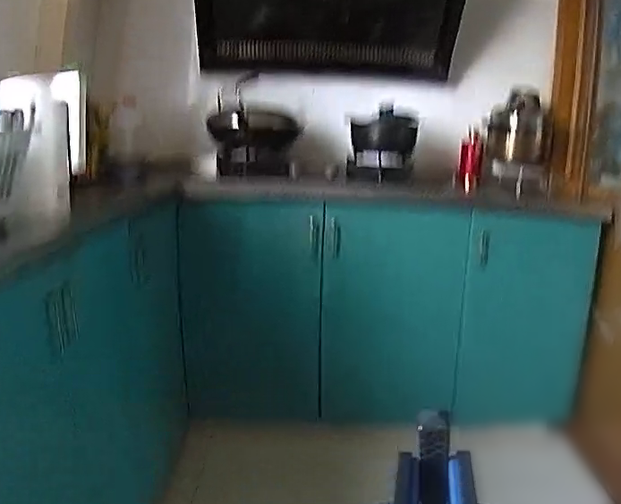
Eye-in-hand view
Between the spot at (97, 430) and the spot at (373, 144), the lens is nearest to the spot at (97, 430).
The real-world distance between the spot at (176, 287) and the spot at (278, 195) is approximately 0.40 m.
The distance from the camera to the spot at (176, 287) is 1.58 m.
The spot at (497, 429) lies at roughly 1.73 m from the camera.
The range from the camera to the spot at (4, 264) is 0.67 m.
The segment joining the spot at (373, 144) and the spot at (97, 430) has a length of 1.19 m.
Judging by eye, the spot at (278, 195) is 1.56 m from the camera.
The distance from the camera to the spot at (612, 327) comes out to 1.48 m.
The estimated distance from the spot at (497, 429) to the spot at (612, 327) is 0.54 m.
